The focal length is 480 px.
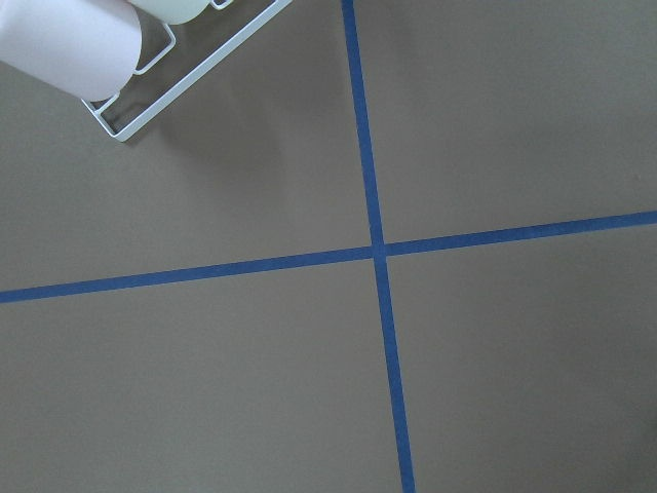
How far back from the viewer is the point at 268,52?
40.0 centimetres

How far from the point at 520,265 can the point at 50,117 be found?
415 millimetres

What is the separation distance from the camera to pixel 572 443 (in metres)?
0.365

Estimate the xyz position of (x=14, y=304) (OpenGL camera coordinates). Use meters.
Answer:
(-0.271, -0.048, -0.410)

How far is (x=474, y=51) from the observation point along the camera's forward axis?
385mm

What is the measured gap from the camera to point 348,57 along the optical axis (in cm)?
39.4

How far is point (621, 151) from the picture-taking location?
371 mm

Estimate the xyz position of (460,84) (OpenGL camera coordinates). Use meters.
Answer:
(0.106, 0.133, -0.385)

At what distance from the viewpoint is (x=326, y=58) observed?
0.395 m

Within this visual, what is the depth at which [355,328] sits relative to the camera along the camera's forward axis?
0.383 meters

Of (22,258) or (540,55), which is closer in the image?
(540,55)

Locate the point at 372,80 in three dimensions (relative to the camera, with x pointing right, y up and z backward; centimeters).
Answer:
(3.5, 13.8, -39.1)

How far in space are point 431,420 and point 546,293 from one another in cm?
13.4

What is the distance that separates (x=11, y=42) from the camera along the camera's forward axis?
0.868 ft

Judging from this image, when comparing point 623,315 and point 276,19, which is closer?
point 623,315

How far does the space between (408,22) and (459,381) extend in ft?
0.960

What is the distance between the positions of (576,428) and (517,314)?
0.097 metres

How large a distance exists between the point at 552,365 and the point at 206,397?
0.276m

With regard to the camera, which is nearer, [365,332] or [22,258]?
[365,332]

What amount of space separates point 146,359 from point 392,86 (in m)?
0.304

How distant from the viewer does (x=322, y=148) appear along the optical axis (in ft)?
1.287
